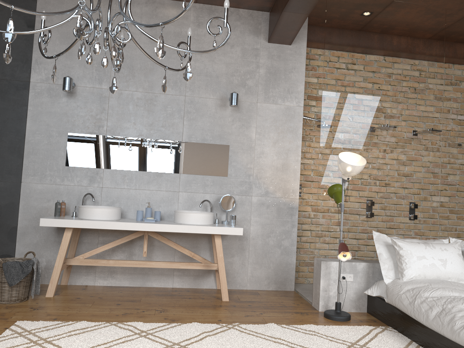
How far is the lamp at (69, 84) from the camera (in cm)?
445.6
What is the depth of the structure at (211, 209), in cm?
458.9
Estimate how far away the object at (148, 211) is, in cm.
446.2
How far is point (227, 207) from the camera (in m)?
4.58
